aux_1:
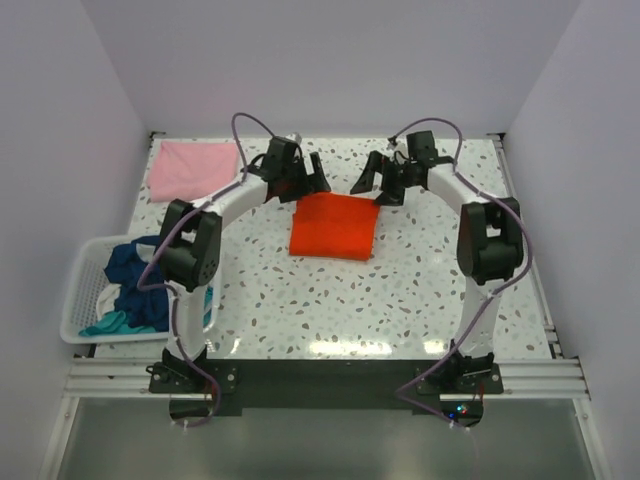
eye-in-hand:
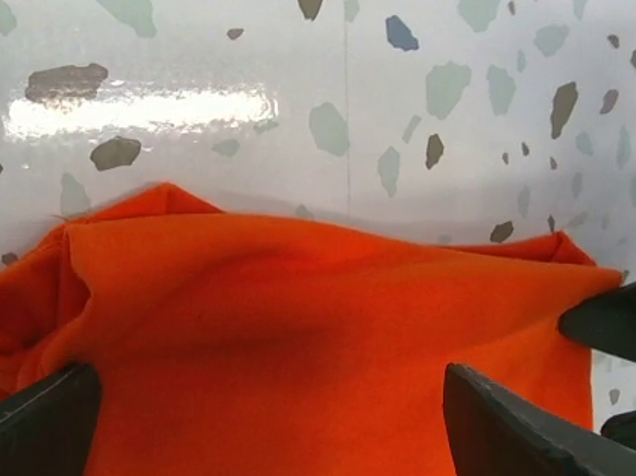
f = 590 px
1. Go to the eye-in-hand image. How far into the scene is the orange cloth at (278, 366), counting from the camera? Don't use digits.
Eighteen centimetres
